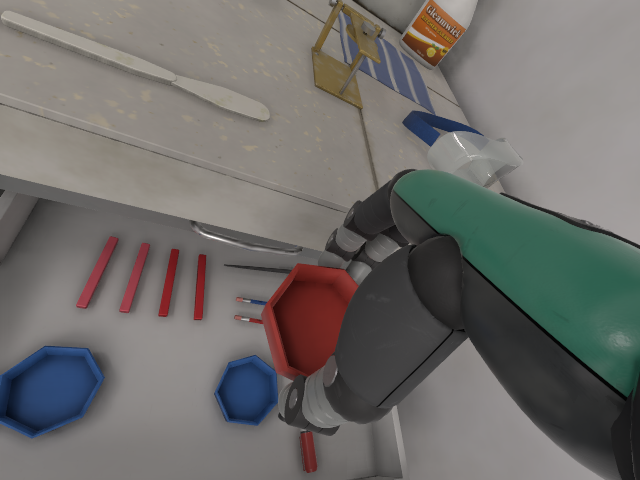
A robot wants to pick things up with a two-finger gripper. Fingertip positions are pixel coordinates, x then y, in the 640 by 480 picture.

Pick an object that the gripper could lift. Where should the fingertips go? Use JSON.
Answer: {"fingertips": [[156, 279], [182, 282]]}

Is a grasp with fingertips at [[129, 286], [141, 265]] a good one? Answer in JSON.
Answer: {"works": false, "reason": "too_narrow"}

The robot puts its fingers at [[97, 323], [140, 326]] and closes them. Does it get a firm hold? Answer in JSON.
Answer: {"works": false, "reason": "misses"}

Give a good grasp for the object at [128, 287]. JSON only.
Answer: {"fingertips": [[121, 273], [149, 277]]}

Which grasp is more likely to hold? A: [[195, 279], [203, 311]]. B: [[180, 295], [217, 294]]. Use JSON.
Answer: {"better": "B", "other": "too_narrow"}

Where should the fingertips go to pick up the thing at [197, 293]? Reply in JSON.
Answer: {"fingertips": [[187, 285], [211, 286]]}

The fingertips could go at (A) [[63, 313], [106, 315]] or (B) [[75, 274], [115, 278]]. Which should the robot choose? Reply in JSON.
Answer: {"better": "B", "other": "slips"}

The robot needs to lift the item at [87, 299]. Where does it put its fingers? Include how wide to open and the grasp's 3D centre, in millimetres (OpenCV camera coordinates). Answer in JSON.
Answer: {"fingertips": [[83, 267], [113, 273]], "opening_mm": 36, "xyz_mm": [-309, 42, 424]}

